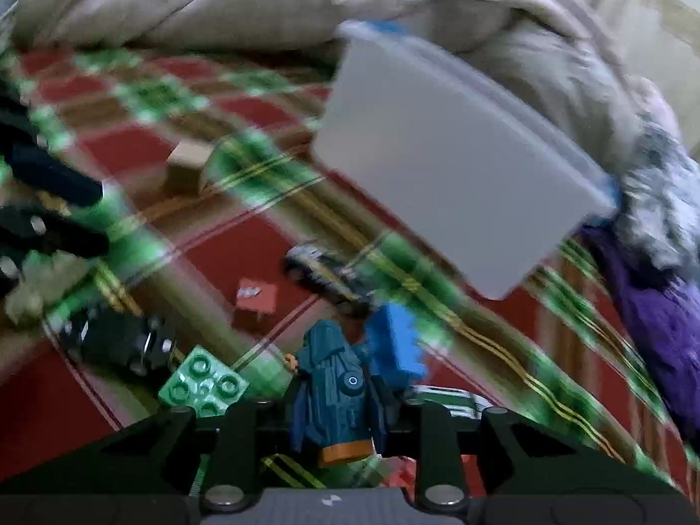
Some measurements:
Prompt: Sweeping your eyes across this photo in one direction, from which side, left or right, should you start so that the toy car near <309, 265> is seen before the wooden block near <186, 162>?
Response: Right.

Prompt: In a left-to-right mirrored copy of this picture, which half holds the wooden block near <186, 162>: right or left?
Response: Right.

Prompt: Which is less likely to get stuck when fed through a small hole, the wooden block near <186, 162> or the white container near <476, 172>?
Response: The wooden block.

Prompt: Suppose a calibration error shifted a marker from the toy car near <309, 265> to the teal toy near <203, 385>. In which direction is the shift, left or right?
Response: Left.

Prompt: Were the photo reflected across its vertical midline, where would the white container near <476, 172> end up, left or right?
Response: Left.

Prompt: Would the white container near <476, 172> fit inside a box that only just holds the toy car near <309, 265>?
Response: No.

